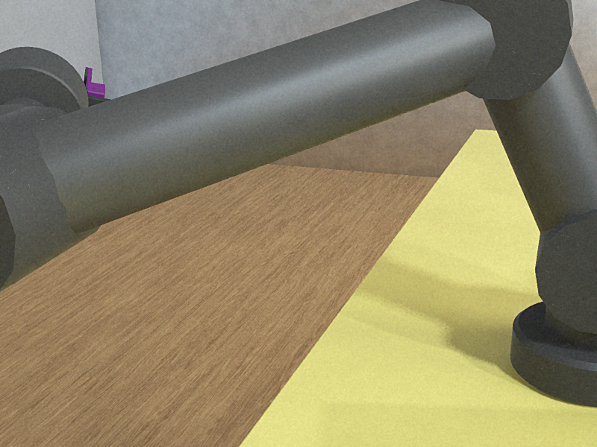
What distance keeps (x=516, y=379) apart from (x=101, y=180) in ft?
1.144

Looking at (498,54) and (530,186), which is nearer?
(498,54)

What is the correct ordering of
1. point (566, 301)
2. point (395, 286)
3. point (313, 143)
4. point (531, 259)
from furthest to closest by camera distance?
point (531, 259), point (395, 286), point (566, 301), point (313, 143)

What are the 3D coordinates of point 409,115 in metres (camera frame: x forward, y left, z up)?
(3.925, -0.545, 0.530)

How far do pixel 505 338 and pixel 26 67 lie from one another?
0.427 meters

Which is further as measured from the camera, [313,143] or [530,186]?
[530,186]

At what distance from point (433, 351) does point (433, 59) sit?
25.4 centimetres

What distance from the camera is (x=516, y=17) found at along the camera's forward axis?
0.501 metres

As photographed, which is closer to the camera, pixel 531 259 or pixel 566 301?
pixel 566 301

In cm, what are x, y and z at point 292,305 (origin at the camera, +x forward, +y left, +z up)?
(265.6, 1.9, -27.2)

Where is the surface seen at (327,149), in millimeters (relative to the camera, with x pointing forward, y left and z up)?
(4127, -149, 384)

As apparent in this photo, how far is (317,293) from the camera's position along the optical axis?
2740 millimetres

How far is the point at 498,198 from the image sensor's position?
1004 millimetres

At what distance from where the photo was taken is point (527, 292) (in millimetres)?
745

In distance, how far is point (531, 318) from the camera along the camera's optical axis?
620mm

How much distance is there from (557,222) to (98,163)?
31.4cm

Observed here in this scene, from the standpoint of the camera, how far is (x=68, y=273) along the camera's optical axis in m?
2.932

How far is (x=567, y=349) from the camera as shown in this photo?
0.573 metres

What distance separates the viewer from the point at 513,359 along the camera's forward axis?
60.9cm

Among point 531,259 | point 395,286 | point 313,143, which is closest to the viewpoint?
point 313,143

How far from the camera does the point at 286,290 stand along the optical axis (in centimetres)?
276.1

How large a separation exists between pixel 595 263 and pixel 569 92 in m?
0.116

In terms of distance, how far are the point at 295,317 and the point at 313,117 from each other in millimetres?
2125
